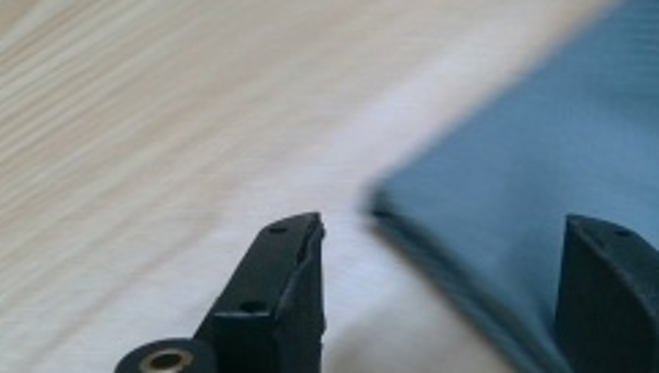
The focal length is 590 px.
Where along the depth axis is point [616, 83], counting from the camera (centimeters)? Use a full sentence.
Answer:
From the viewpoint of this photo, point [616, 83] is 14.0 cm away.
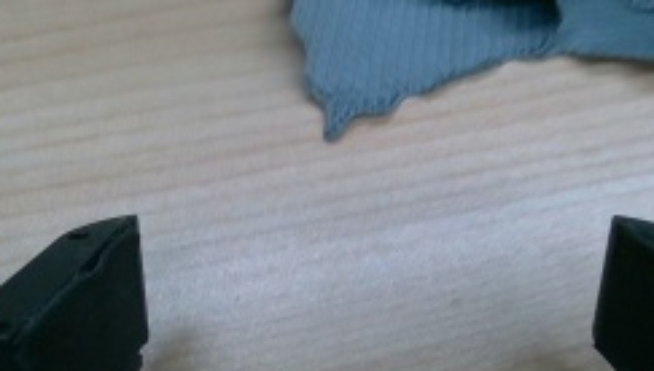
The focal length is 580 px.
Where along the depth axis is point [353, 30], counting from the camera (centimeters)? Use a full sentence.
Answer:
From the viewpoint of this photo, point [353, 30] is 14.2 cm away.
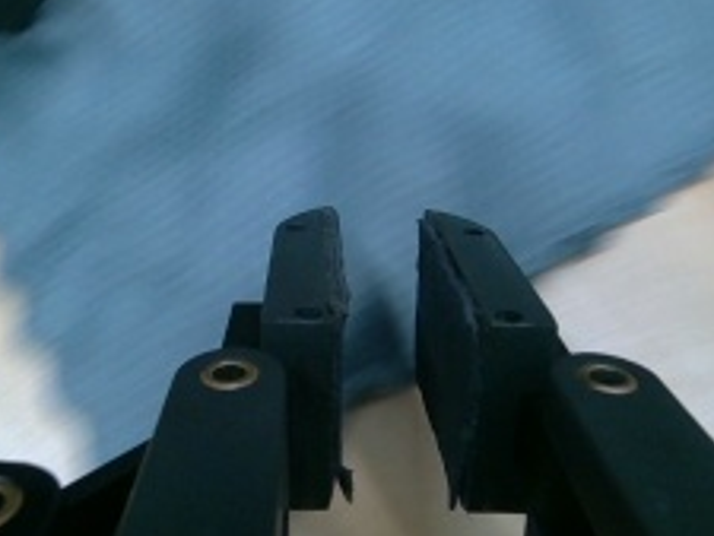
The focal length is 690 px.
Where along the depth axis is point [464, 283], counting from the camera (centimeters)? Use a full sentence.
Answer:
From the viewpoint of this photo, point [464, 283] is 8.1 cm away.
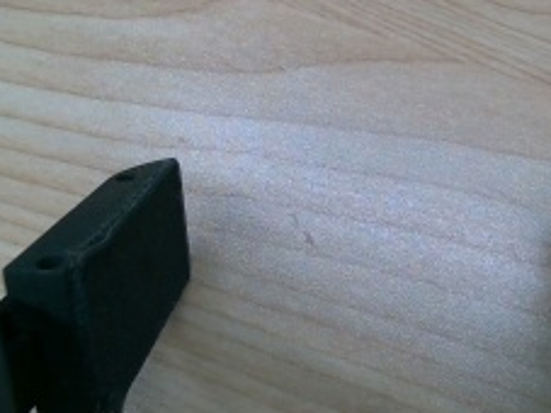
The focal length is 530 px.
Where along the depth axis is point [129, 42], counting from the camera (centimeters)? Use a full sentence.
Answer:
From the viewpoint of this photo, point [129, 42] is 13.1 cm away.
